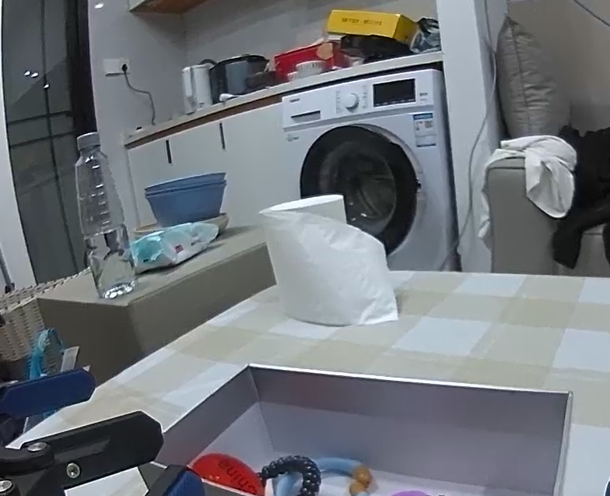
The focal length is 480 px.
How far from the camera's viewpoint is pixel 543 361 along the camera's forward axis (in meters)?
0.332

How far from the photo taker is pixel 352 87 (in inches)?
61.57

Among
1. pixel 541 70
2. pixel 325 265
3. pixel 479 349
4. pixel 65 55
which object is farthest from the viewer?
pixel 65 55

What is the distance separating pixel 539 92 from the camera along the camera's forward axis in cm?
134.8

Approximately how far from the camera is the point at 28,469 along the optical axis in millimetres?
120

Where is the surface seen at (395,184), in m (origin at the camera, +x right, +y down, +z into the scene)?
(0.281, -0.206, 1.501)

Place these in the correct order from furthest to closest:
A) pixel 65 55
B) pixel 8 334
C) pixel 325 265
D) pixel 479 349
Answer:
pixel 65 55, pixel 8 334, pixel 325 265, pixel 479 349

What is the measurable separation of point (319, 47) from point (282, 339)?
6.263 ft

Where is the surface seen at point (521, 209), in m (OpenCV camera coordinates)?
(0.547, -0.113, 1.142)

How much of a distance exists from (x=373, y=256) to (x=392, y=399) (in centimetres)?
30.4

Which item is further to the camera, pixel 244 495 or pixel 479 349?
pixel 479 349

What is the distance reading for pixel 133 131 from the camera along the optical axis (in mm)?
2492

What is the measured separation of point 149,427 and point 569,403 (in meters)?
0.169

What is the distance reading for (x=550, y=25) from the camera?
5.164 feet

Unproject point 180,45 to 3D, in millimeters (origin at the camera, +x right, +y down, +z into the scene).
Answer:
(-811, -1261, 2739)

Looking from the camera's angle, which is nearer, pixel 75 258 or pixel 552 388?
pixel 552 388

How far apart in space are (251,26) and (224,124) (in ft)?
2.654

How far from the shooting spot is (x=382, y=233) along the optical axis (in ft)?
5.132

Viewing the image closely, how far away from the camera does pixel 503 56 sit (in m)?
1.360

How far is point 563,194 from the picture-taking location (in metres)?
1.078

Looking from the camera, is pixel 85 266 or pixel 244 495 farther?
pixel 85 266

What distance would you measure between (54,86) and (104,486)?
2.432 m

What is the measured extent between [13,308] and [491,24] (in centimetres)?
159.3
